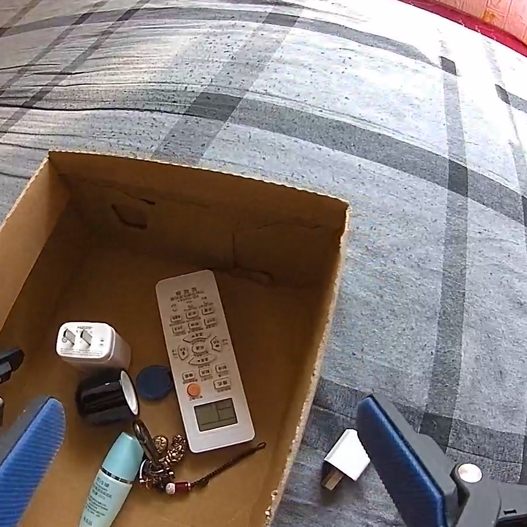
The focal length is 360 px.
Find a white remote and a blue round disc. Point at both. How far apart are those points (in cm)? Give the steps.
White remote: at (201, 355), depth ≈ 25.7 cm
Blue round disc: at (154, 382), depth ≈ 26.6 cm
Offset in the image plane ≈ 4.3 cm
Depth offset = 26.6 − 25.7 = 0.9 cm
Straight-line distance = √(offset in the image plane² + depth offset²) = √(4.3² + 0.9²) = 4.4 cm
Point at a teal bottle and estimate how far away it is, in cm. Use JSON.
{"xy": [109, 485], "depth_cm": 21.6}
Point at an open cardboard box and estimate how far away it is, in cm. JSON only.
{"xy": [331, 296], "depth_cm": 16.7}
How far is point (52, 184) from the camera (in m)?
0.244
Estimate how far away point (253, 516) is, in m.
0.218
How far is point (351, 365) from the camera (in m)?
0.263
